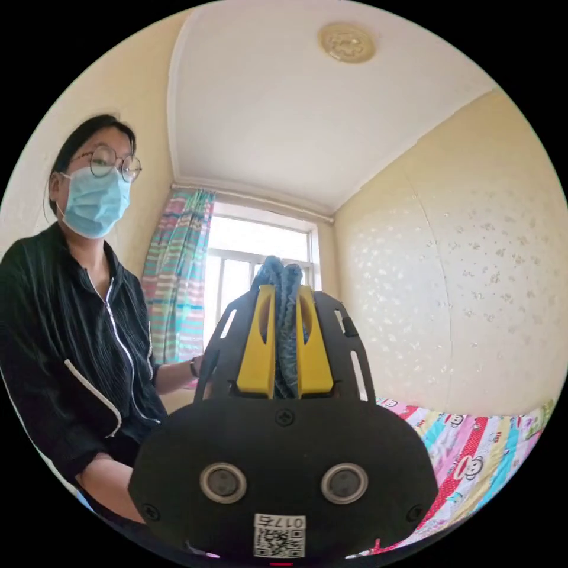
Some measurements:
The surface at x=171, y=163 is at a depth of 1.40 m.
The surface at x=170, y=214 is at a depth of 1.60 m.
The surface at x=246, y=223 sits 2.33 m from the camera.
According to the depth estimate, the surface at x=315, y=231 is 2.52 m from the camera.
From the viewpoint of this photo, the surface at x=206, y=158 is 1.54 m away.
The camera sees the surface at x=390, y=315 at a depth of 1.51 m.
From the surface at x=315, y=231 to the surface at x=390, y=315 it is 1.68 m.
